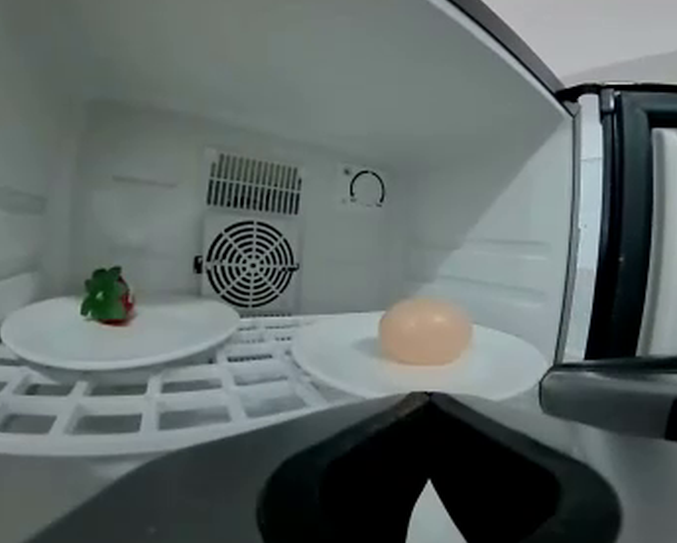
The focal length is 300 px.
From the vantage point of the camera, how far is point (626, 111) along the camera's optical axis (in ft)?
0.414

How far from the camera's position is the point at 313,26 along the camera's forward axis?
13.0cm

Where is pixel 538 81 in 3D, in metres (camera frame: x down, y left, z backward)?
(-0.129, -0.125, -0.143)

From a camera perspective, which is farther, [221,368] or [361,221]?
[361,221]

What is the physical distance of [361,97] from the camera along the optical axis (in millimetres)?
197

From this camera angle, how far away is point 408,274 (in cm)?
33.6

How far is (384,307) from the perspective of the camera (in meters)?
0.361

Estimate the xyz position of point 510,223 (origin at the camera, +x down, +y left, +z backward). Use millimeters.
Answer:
(-41, -144, -220)

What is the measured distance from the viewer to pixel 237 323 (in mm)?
202

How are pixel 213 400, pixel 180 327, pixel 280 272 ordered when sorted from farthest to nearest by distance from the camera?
1. pixel 280 272
2. pixel 180 327
3. pixel 213 400

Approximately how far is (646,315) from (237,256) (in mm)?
328

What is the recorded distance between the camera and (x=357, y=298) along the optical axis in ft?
1.128

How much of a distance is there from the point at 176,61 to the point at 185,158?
97mm

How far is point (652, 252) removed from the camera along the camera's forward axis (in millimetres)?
124

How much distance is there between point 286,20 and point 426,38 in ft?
0.242

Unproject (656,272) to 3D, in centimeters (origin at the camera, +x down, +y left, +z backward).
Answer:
(0.5, -20.3, -12.2)

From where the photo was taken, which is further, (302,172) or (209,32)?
(302,172)

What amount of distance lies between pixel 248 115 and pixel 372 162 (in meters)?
0.142

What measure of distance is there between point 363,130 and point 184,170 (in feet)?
0.530

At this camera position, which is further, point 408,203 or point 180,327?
point 408,203

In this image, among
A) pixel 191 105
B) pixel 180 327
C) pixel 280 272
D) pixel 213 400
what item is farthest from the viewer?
pixel 280 272

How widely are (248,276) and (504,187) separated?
0.243 meters

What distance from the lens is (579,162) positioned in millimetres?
167
